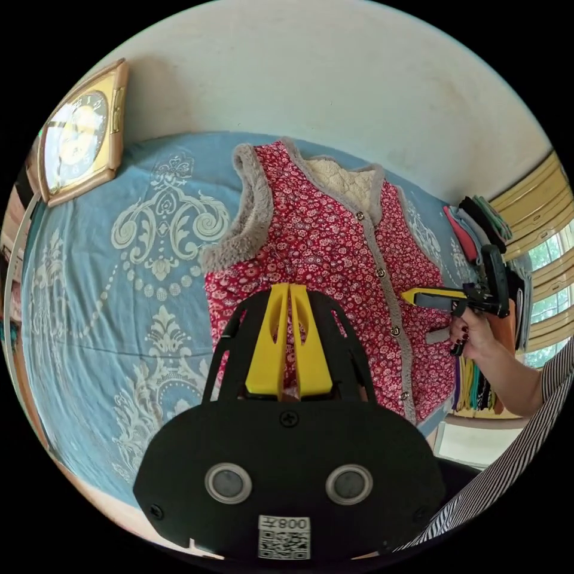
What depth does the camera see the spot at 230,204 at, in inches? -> 14.5 inches
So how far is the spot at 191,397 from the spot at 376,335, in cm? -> 41.6 centimeters
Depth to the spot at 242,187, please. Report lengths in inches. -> 15.1 inches
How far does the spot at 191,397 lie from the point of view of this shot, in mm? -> 252 millimeters
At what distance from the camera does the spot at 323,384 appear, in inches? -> 2.5 inches
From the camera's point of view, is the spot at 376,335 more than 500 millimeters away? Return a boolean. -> false
